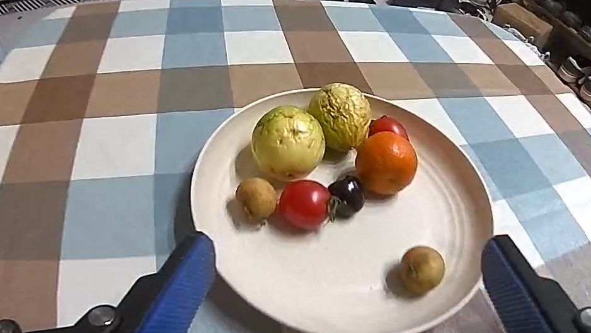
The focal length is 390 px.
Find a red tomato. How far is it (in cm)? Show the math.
Location: (303, 201)
Edges: (280, 195), (328, 211)
Size in the image = sqrt((328 - 280)^2 + (211 - 195)^2) = 51 px
Real size ≈ 4.0 cm
Distance from the camera = focal length * real size / size in the image = 390 * 4.0 / 51 = 30.6 cm
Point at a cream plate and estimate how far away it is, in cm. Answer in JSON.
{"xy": [327, 283], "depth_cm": 28.1}
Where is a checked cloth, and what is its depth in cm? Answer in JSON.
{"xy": [62, 198], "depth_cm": 27.3}
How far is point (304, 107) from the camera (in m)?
0.399
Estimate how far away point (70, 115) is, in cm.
34.3
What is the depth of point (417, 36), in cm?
63.2
